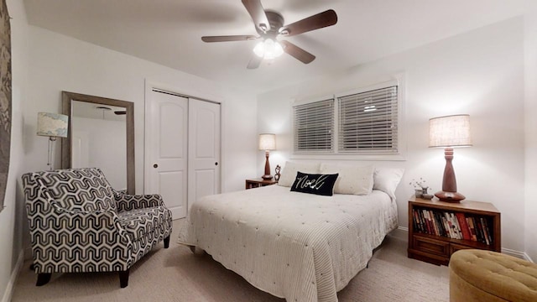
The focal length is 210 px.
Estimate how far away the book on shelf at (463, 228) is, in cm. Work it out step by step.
Endpoints: (459, 212), (468, 240)
Real span ≈ 27.9 cm
Span in pixels = √((468 − 459)² + (240 − 212)²) = 29 px
Distance = focal length × real span / span in pixels = 210 × 27.9 / 29 = 202.0 cm
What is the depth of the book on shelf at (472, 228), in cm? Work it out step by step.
Endpoints: (469, 216), (473, 240)
Real span ≈ 23.1 cm
Span in pixels = √((473 − 469)² + (240 − 216)²) = 24 px
Distance = focal length × real span / span in pixels = 210 × 23.1 / 24 = 202.1 cm
